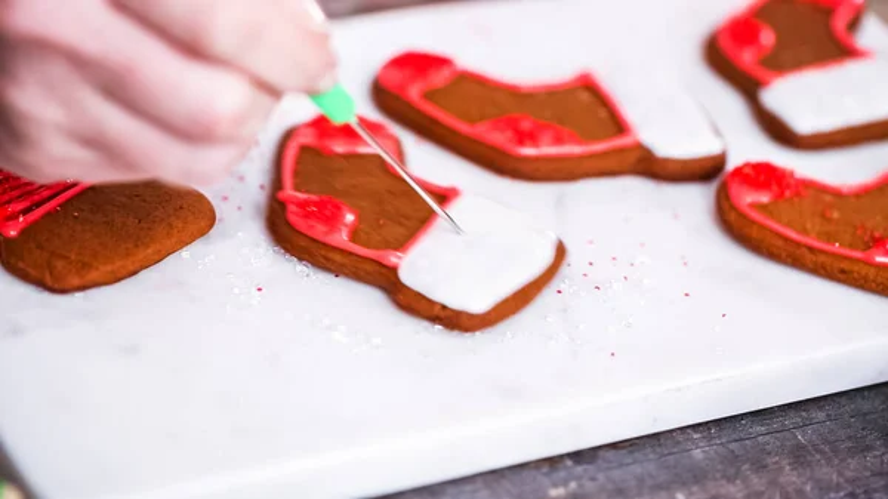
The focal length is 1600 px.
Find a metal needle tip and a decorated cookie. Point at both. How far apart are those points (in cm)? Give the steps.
Metal needle tip: at (406, 175), depth ≈ 37.3 cm
Decorated cookie: at (548, 123), depth ≈ 41.3 cm
Gap in the image plane ≈ 3.9 cm
Depth gap = 41.3 − 37.3 = 4.0 cm
Total distance = √(gap in the image plane² + depth gap²) = √(3.9² + 4.0²) = 5.6 cm
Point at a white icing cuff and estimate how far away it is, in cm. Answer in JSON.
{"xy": [477, 256], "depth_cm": 36.8}
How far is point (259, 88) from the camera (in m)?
0.311
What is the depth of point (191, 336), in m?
0.355
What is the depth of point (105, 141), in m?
0.309
